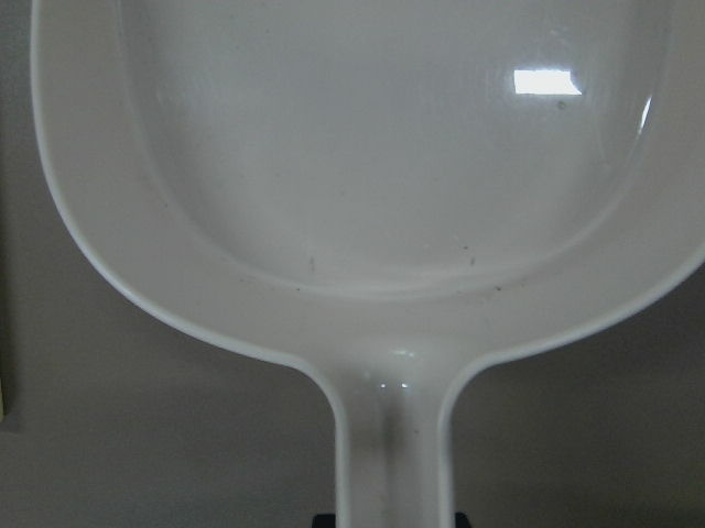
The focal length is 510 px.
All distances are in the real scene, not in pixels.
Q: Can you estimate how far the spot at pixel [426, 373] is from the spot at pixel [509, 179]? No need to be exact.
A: roughly 9 cm
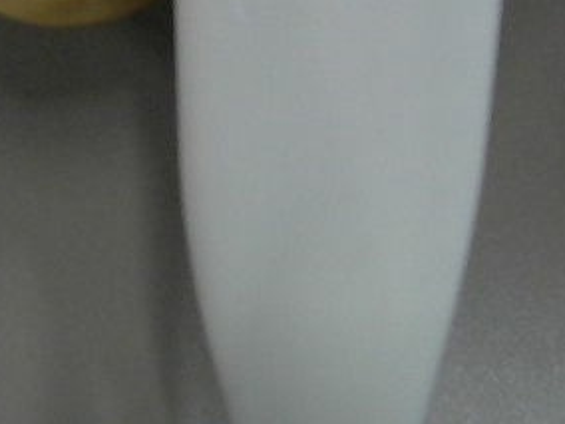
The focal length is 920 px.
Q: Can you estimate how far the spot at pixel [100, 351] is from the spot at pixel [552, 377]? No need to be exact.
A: roughly 9 cm
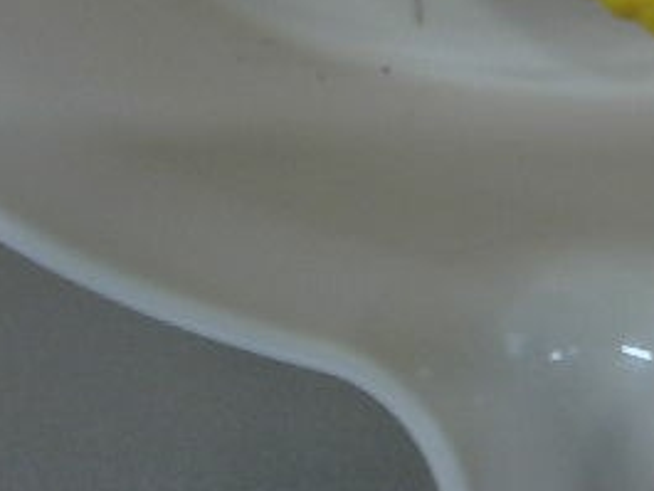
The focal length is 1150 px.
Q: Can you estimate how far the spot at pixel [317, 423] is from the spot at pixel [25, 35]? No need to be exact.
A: roughly 9 cm
